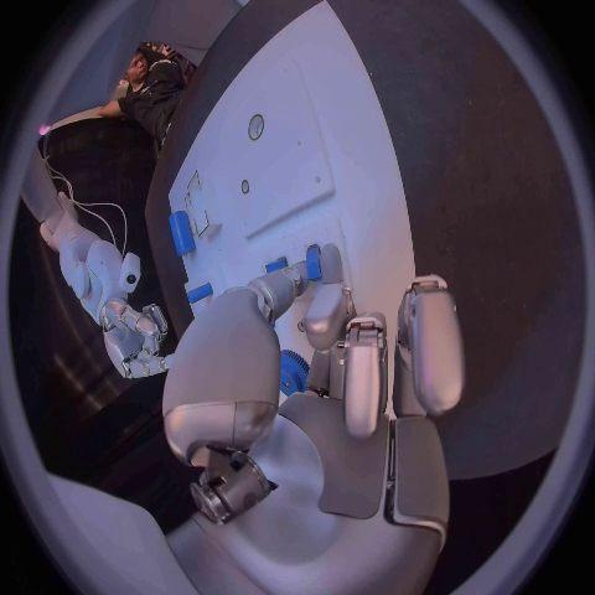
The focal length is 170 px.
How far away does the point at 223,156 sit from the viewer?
0.167 m

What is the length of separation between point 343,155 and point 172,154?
1.242 ft

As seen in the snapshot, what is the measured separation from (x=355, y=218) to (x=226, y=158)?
164 millimetres

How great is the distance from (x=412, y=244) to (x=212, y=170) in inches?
9.46

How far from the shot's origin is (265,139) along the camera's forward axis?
0.431ft

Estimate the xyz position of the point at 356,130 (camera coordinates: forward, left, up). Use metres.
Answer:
(0.097, -0.043, 0.101)

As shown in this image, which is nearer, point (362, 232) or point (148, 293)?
point (362, 232)

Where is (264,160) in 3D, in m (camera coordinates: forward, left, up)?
(0.139, 0.033, 0.106)

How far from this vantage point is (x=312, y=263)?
0.128m

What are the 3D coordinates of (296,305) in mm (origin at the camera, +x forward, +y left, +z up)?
(172, 2, -6)

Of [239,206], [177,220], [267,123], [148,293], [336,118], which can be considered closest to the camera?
[336,118]

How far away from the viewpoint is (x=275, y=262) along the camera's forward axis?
15.0 cm

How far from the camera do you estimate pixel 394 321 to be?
0.409 feet

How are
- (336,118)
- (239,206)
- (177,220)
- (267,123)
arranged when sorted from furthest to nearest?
(177,220), (239,206), (267,123), (336,118)

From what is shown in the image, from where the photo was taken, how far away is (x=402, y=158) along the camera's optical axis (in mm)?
90

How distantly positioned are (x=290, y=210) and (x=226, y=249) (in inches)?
4.57

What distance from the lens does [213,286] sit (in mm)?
246

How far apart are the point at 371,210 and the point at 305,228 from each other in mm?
56

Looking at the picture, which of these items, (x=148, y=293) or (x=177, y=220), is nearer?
(x=177, y=220)

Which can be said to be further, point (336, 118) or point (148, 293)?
point (148, 293)

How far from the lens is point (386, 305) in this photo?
0.411ft

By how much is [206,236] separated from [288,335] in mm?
177

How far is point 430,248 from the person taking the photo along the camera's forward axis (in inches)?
3.88
